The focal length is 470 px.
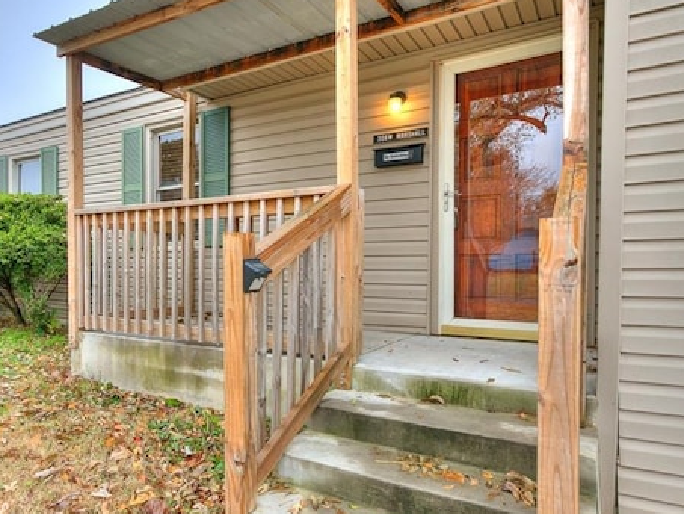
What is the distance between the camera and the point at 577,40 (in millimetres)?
2032

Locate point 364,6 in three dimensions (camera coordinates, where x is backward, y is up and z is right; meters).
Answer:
(-3.47, 1.81, 0.15)

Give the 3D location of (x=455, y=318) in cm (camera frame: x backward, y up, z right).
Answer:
(-395, -51, 91)

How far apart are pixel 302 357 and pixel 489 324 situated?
1935mm

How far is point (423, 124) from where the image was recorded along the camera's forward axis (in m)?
4.08

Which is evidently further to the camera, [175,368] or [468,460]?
[175,368]

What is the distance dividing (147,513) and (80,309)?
230 centimetres

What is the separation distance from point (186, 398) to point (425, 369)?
1743 millimetres

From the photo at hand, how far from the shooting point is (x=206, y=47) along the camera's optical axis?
12.9 feet

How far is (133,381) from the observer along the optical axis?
352cm

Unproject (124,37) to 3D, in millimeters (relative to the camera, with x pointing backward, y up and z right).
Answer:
(-3497, 1694, -1688)

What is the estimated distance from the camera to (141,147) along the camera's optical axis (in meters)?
5.86

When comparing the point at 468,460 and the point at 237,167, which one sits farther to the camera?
the point at 237,167

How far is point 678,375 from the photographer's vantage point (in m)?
2.35

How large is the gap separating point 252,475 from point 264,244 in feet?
3.31

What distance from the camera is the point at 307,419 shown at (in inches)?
96.2

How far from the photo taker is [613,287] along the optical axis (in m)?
2.45

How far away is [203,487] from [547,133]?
10.9ft

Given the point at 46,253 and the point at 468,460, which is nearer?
the point at 468,460

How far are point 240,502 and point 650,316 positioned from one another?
2.08m

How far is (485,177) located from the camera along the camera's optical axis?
387 centimetres

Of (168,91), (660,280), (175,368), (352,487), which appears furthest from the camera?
(168,91)

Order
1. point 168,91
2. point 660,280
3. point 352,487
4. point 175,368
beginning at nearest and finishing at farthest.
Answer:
1. point 352,487
2. point 660,280
3. point 175,368
4. point 168,91
